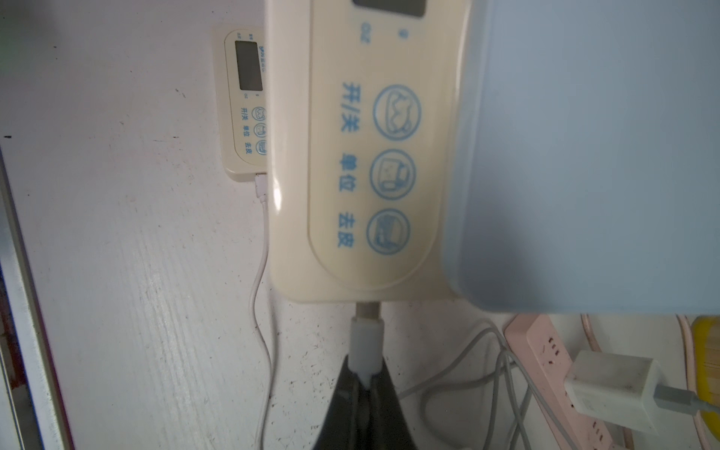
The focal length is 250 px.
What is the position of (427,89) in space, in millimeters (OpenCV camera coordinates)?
(16, -30, 62)

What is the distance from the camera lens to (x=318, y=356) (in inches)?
8.30

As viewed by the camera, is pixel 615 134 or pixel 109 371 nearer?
pixel 615 134

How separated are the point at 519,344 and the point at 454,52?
27.5 centimetres

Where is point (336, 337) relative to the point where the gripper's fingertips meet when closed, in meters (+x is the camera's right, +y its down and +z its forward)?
(-0.022, 0.042, 0.123)

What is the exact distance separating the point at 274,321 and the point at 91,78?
234 mm

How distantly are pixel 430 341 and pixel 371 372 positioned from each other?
0.610 ft

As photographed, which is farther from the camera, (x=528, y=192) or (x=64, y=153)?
(x=64, y=153)

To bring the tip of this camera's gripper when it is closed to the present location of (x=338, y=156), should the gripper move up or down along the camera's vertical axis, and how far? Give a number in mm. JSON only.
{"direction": "up", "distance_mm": 66}

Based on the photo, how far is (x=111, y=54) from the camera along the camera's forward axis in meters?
0.210

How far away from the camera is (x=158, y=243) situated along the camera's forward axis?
19.4cm

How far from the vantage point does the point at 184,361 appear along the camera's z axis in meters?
0.184

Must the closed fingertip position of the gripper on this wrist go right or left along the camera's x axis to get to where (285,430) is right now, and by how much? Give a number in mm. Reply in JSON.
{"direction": "left", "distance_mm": 59}

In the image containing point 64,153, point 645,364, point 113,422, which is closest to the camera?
point 113,422

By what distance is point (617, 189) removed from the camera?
6.3cm

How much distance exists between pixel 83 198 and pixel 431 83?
0.255 meters

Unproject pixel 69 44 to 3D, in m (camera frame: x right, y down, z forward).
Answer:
(-0.235, -0.133, 0.202)

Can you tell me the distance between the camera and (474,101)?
6.0 centimetres

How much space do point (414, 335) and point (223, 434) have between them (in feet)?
0.545

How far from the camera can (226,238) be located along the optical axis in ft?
0.683

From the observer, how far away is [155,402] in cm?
17.5

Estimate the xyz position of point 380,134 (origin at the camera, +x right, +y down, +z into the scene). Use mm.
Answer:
(5, -20, 62)

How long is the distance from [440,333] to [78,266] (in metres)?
0.295

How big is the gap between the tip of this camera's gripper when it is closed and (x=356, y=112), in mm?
83

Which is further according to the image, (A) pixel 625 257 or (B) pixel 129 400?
(B) pixel 129 400

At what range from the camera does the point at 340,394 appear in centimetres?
7.3

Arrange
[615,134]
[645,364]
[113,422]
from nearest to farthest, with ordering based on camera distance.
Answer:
[615,134] → [113,422] → [645,364]
